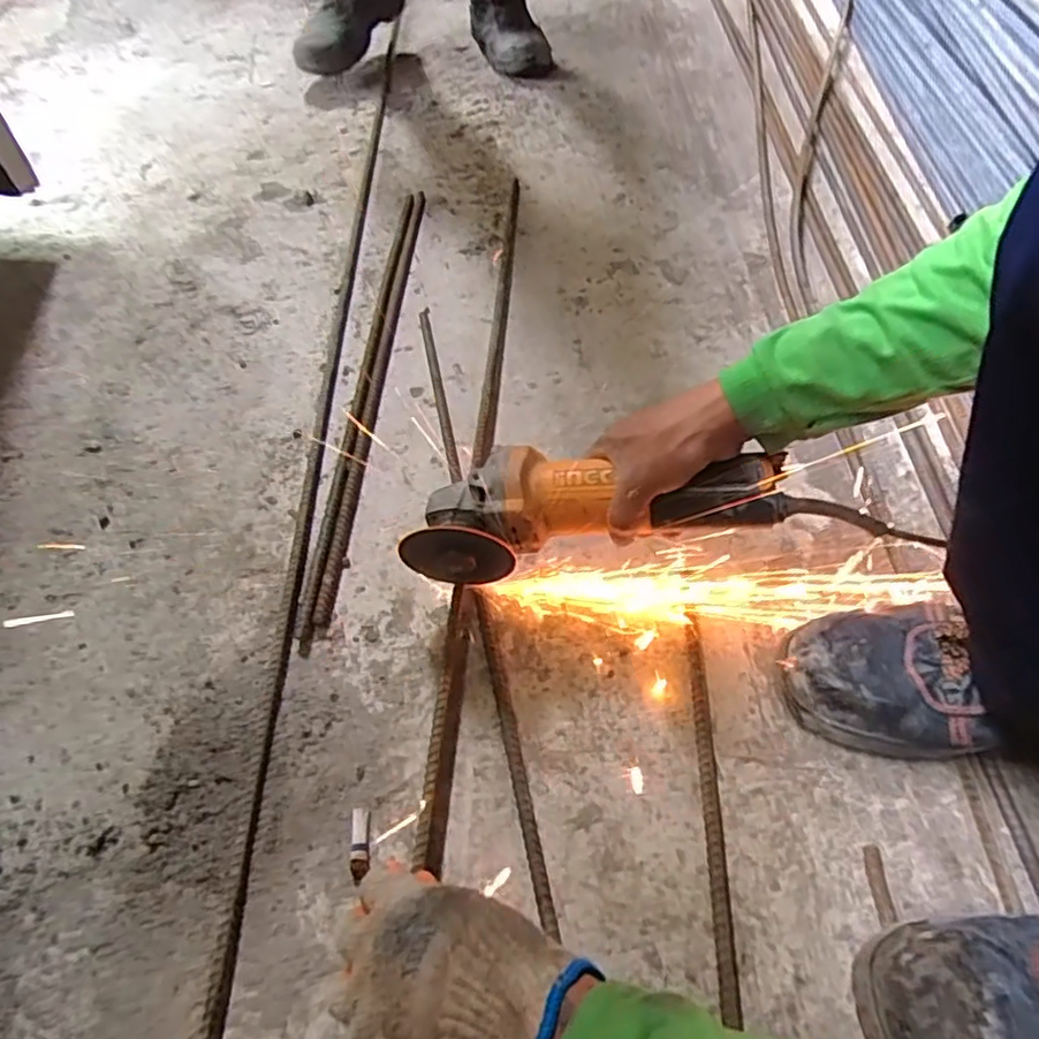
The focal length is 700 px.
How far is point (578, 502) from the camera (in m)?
0.50
